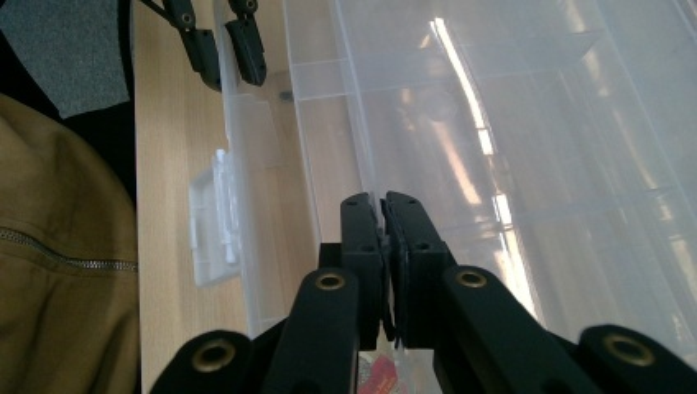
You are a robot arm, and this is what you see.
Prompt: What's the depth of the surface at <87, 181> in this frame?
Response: Looks like 29.8cm.

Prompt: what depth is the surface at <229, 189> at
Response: 18.3cm.

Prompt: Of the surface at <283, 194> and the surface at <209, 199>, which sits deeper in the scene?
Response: I'd go with the surface at <283, 194>.

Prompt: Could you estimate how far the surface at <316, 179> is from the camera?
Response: Close to 29.1cm.

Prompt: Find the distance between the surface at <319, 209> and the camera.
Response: 28.8cm, roughly.

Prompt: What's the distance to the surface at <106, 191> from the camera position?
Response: The camera is 31.0cm from the surface at <106, 191>.

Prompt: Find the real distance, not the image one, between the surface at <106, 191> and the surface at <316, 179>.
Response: ~18.7cm

